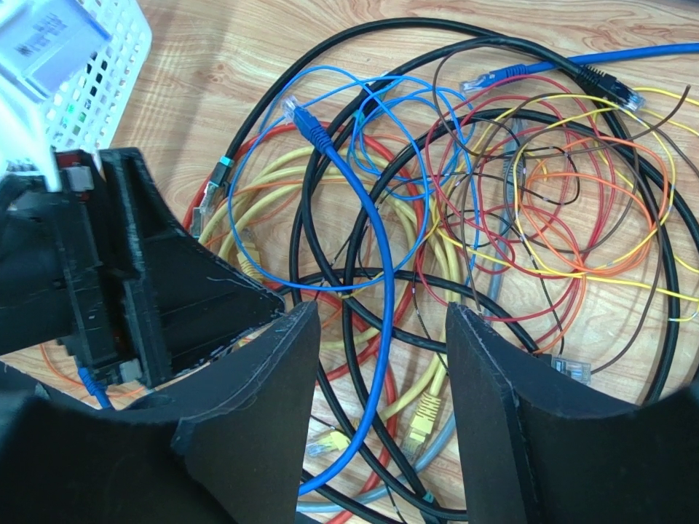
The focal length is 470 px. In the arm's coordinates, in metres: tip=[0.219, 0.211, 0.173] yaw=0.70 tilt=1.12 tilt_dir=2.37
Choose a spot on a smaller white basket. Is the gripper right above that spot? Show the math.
Smaller white basket: pixel (82, 110)
Where the gripper would land: (429, 339)
Gap right in the picture ≈ -0.239 m
Gap up in the picture ≈ 0.162 m
Picture right, in the arm's axes = (cos(yaw), sin(yaw)) = (cos(0.70), sin(0.70)) = (0.765, 0.644)
Picture up, in the arm's axes = (-sin(yaw), cos(yaw)) = (-0.644, 0.765)
Move = gap right × picture right + gap up × picture up = -0.239 × (0.765, 0.644) + 0.162 × (-0.644, 0.765) = (-0.287, -0.030) m
Goal = tip + move = (0.219, 0.211) + (-0.287, -0.030) = (-0.068, 0.181) m
Length of the move = √((-0.287)² + (-0.030)²) = 0.289 m
Lined up (within 0.02 m)? 0.289 ≥ 0.02, so no
